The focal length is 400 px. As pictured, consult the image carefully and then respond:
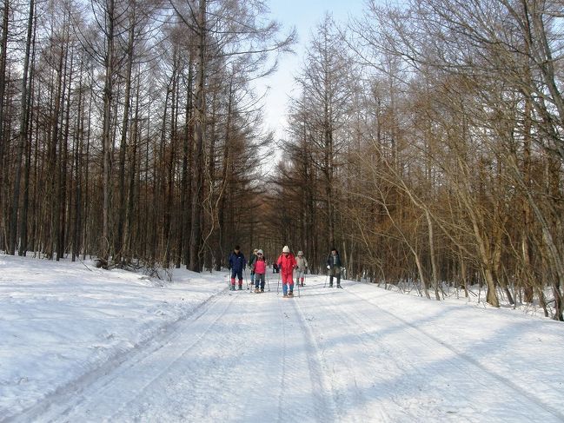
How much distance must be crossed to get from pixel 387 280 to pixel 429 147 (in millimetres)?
11488

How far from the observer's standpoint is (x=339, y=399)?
4.05 m

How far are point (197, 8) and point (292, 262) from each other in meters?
12.8

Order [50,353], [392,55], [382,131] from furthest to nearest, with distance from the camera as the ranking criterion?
[382,131] → [392,55] → [50,353]

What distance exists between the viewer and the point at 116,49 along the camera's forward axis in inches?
645

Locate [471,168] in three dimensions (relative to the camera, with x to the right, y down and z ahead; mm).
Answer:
(6065, -1391, 12892)

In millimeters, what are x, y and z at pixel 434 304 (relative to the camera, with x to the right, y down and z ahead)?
(4090, 2486, 10769)

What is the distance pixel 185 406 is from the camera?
3790 millimetres

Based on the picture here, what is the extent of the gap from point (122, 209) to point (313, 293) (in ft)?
40.5

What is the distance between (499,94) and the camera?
7566mm

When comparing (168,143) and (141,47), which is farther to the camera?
(168,143)

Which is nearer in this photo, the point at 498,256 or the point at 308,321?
the point at 308,321

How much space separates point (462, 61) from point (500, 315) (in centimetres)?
557

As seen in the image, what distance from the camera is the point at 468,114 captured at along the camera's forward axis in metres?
8.08

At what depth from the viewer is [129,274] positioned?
14.7m

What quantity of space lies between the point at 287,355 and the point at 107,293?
633cm

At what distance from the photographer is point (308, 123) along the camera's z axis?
2698 cm

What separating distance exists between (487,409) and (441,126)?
33.6 feet

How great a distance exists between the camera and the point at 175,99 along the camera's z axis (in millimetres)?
26195

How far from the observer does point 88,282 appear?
37.2 feet

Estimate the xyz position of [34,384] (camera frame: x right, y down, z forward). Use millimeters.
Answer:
(-2426, 1694, 3950)

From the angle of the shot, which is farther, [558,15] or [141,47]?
[141,47]

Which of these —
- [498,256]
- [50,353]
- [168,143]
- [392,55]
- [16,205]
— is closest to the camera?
[50,353]
